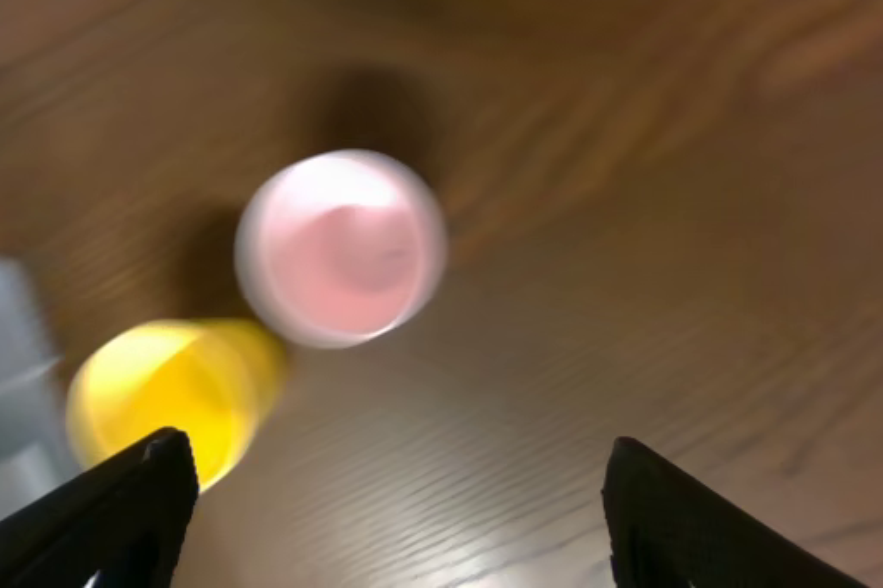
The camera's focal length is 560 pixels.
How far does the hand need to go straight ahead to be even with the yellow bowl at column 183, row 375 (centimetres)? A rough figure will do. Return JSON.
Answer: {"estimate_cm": 14}
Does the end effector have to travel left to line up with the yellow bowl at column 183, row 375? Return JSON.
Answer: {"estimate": true}
